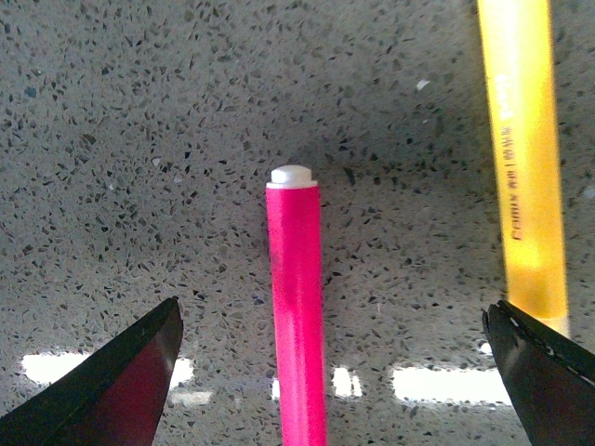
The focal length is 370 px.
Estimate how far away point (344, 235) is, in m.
0.119
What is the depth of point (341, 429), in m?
0.133
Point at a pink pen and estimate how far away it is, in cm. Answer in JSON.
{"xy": [292, 190], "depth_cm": 10.8}
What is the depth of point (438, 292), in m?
0.118
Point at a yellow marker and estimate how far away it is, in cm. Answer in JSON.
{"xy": [515, 25], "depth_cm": 8.8}
